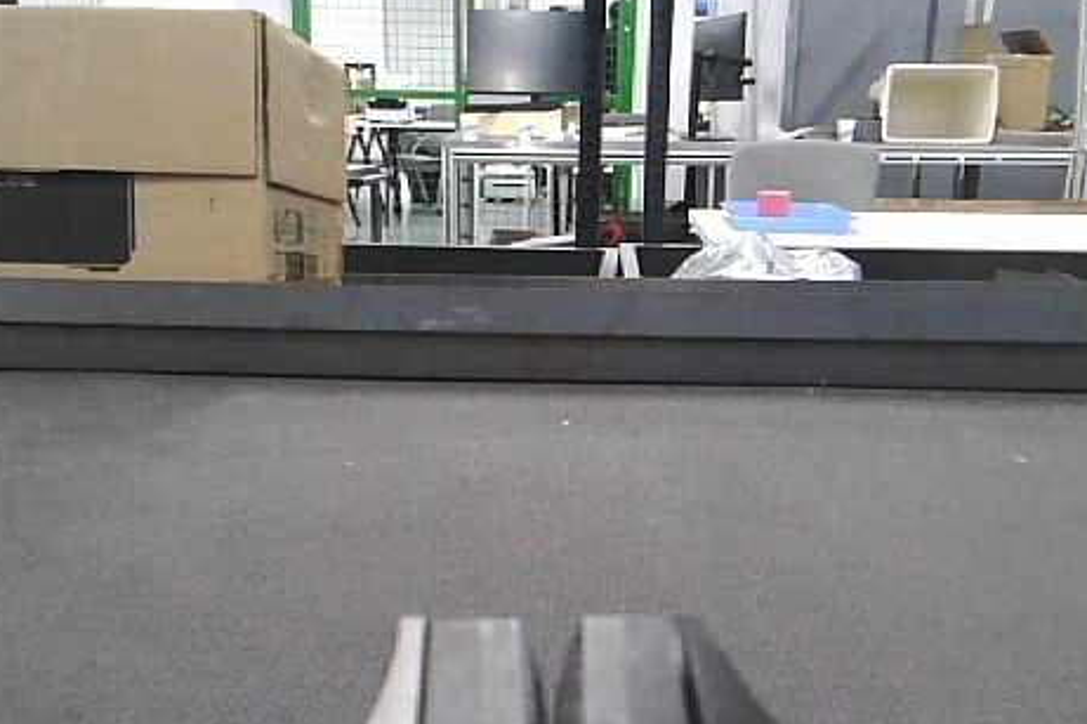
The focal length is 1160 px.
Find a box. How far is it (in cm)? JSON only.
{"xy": [86, 142], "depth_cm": 96.6}
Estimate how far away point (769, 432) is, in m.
0.81
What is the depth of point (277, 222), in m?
1.01
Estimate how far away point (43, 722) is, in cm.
44.9
